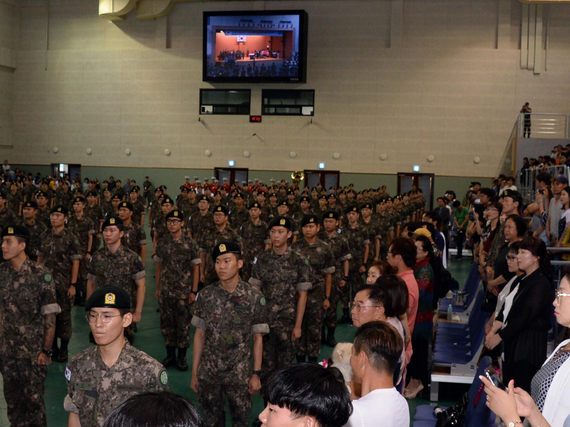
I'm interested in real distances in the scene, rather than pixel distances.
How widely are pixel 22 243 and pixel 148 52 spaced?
2403 centimetres

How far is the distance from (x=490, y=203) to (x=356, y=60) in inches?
735

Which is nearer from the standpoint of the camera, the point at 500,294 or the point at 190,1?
the point at 500,294

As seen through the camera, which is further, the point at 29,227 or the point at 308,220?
the point at 29,227

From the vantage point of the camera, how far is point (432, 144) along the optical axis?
2578 cm

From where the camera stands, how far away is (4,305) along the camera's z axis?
5.10 m

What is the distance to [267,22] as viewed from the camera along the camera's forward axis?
85.2 feet

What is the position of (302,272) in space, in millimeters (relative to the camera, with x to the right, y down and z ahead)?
(162, 563, 6501)

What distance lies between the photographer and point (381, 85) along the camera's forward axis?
85.8ft

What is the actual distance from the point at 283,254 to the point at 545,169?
10445 millimetres

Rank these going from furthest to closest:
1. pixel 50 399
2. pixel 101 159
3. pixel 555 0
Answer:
pixel 101 159, pixel 555 0, pixel 50 399

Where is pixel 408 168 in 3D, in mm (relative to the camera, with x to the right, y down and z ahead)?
(4663, -1706, 25980)

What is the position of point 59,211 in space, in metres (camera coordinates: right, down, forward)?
(-2.76, -0.02, 8.58)

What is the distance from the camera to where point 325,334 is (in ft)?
30.2

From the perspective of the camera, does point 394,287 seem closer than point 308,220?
Yes

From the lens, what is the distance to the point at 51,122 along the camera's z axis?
1172 inches

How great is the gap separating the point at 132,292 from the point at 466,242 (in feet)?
39.7

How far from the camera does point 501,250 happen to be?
6.79 m

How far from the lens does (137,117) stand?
93.4 ft

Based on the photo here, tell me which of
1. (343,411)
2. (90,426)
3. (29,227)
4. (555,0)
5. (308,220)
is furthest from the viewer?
(555,0)

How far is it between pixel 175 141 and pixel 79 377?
25.2 metres

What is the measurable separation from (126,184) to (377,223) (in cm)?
1741

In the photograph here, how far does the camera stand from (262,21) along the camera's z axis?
25999 mm
